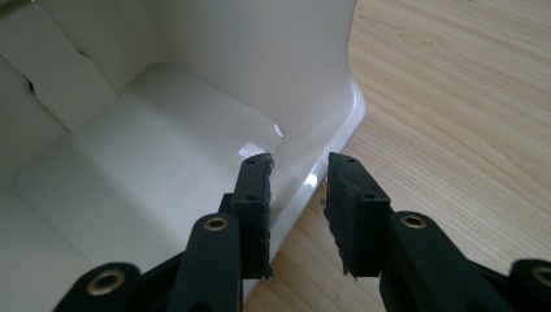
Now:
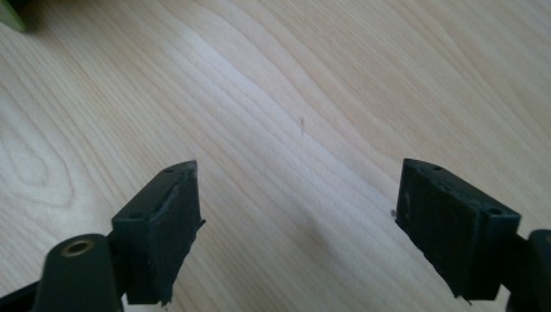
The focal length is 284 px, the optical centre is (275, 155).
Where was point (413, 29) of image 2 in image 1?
[449, 150]
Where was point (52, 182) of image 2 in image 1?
out of view
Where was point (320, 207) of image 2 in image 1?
out of view
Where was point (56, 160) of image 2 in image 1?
out of view
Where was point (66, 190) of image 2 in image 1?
out of view
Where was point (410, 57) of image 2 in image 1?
[451, 187]
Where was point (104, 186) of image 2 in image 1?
out of view
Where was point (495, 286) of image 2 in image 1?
on the gripper
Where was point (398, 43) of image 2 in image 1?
[434, 172]
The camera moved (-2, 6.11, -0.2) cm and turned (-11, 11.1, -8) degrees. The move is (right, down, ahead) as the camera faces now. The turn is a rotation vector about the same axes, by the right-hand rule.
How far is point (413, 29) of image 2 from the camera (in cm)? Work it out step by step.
Same point in image 1: (449, 150)
Lens distortion: small
With the camera's turn undone = (449, 150) rotated by (11, -11.1, 8) degrees = (385, 117)
Disparity in y = 117 - 29 = 88 px
Pixels from centre = 117 - 155 = -38 px
Depth = (focal length × move down - pixels from centre × move ahead) / disparity = (284 × 6.11 - (-38) × (-0.2)) / 88 = (1735.24 - 7.6) / 88 = 1727.64 / 88 = 19.6 cm
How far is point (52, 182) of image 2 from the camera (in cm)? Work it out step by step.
Same point in image 1: out of view, so can't triangulate
Depth ≈ 11.8 cm
